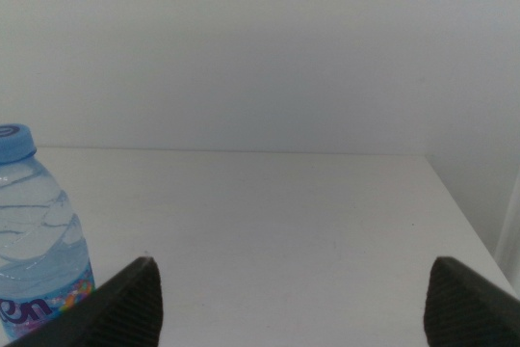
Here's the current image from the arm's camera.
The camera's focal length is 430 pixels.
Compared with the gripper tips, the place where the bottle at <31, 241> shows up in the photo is higher.
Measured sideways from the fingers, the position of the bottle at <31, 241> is 6.1 in left.
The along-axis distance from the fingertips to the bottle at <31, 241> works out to 5.4 in.
